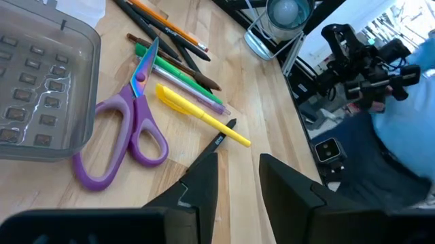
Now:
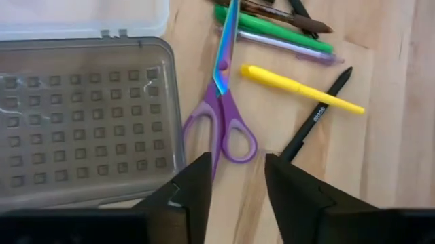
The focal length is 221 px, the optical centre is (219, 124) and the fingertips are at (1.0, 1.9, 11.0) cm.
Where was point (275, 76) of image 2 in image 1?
[185, 99]
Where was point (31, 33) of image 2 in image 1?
out of view
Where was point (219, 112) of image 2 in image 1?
[132, 110]
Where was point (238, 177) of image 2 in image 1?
[144, 183]
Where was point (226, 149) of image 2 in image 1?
[136, 145]
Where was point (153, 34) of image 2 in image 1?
[84, 20]
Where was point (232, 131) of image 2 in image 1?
[141, 134]
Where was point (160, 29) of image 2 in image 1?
[91, 19]
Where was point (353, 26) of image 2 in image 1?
[231, 97]
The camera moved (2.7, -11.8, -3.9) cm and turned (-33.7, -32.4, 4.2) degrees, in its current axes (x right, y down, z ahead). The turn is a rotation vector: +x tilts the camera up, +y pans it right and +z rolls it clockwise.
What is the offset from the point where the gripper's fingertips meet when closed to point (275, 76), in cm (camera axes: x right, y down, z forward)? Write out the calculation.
In image 1: (185, 99)
Lens distortion: small
Without the rotation = (185, 99) rotated by (33.7, 32.4, -4.2) degrees = (321, -79)
Shift in y = -79 - 76 = -155 px
Pixels from centre = -79 - 124 = -203 px
Depth = (focal length * move down - pixels from centre * move ahead) / shift = (221 * (-11.8) - (-203) * (-3.9)) / (-155) = (-2607.8 - 791.7) / (-155) = -3399.5 / (-155) = 21.9 cm
Right of the camera = (x - centre x) * depth / focal length = (275 - 219) * 21.9 / 221 = 5.5 cm
Down from the camera = (y - centre y) * depth / focal length = (76 - 124) * 21.9 / 221 = -4.8 cm
Offset = (right, down, depth) - fingertips = (5.5, -4.8, 21.9) - (1.0, 1.9, 11.0) = (4.5, -6.7, 10.9) cm
Between the fingers? no
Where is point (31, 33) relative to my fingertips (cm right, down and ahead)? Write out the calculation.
In image 1: out of view, so can't triangulate
Estimated depth ~ 18.3 cm
Right of the camera ~ -15.8 cm
Down from the camera ~ -7.6 cm
Offset = (right, down, depth) - fingertips = (-15.8, -7.6, 18.3) - (1.0, 1.9, 11.0) = (-16.8, -9.5, 7.3) cm
Between the fingers? no
